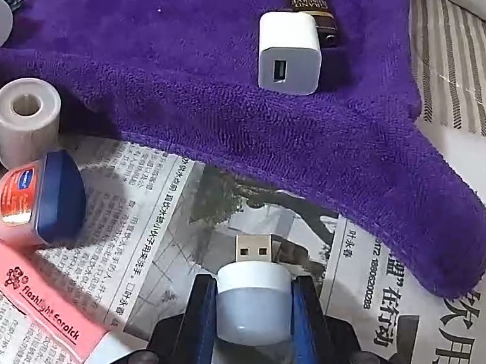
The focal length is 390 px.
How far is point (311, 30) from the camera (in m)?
0.158
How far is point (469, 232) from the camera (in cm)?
11.3
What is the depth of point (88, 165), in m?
0.156
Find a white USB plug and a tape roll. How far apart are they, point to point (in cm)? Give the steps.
White USB plug: pixel (289, 39), depth ≈ 15.3 cm
Tape roll: pixel (25, 107), depth ≈ 13.6 cm
Difference in the image plane ≈ 11.1 cm
Depth difference = 15.3 - 13.6 = 1.7 cm
Total distance = √(difference in the image plane² + depth difference²) = √(11.1² + 1.7²) = 11.2 cm
